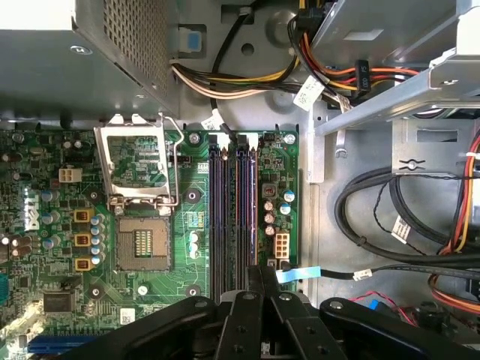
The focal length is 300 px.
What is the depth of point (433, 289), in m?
0.22
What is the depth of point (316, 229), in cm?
24.4
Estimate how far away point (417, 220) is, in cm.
20.9
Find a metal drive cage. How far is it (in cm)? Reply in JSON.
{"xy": [420, 83], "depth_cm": 9.7}
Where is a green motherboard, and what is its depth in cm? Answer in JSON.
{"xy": [46, 187], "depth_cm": 22.4}
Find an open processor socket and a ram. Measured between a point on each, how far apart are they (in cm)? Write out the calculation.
Open processor socket: pixel (142, 244), depth ≈ 22.7 cm
Ram: pixel (237, 217), depth ≈ 22.2 cm
Offset in the image plane ≈ 7.6 cm
Depth offset = 22.7 − 22.2 = 0.5 cm
Distance = √(offset in the image plane² + depth offset²) = √(7.6² + 0.5²) = 7.6 cm
